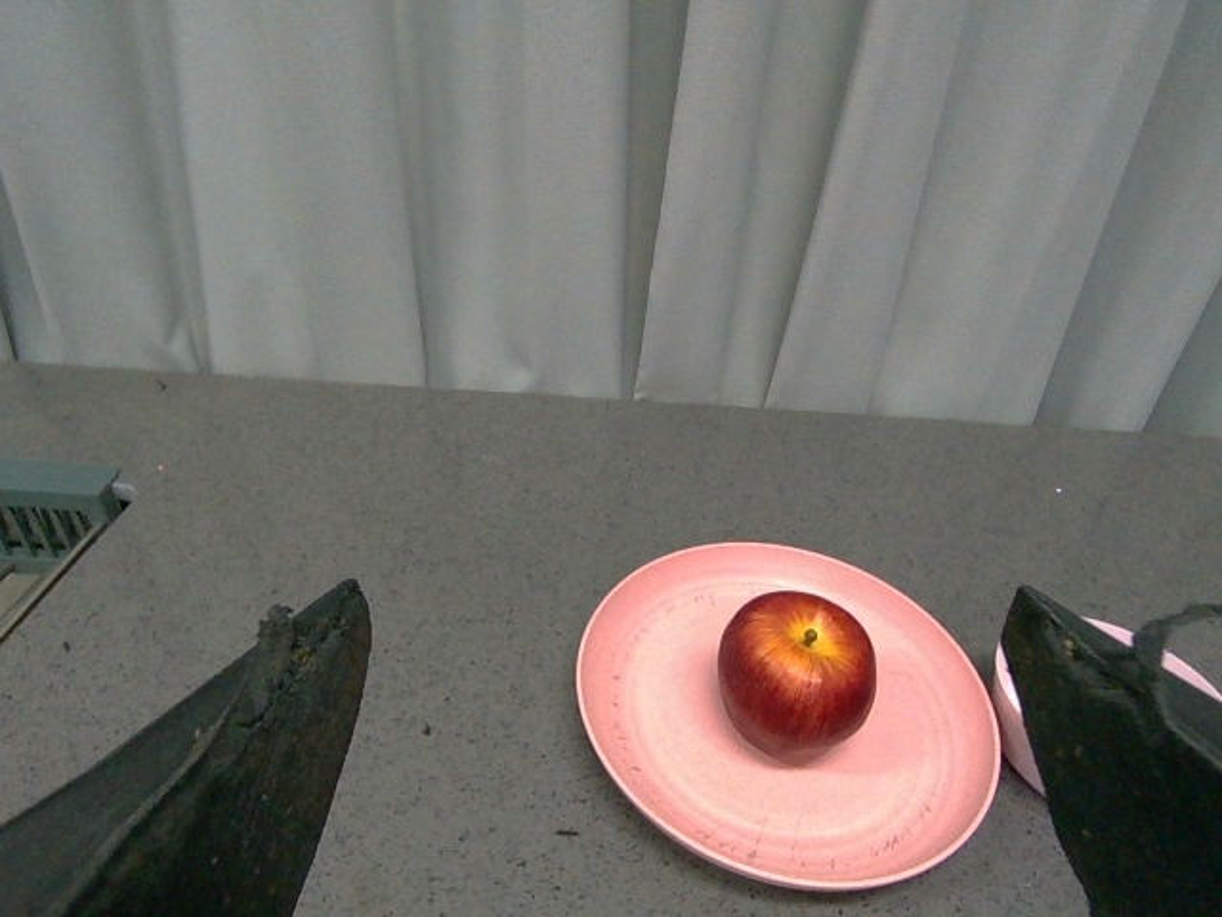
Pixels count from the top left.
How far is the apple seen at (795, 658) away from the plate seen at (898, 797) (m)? The apple seen at (795, 658) and the plate seen at (898, 797) sit about 0.097m from each other.
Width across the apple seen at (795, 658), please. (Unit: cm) Measured across, the apple seen at (795, 658) comes to 7.7cm.
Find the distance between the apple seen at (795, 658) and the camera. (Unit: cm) From the lens, the apple seen at (795, 658) is about 37.0cm away.
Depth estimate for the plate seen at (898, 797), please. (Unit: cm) In this image, the depth of the plate seen at (898, 797) is roughly 38.8cm.
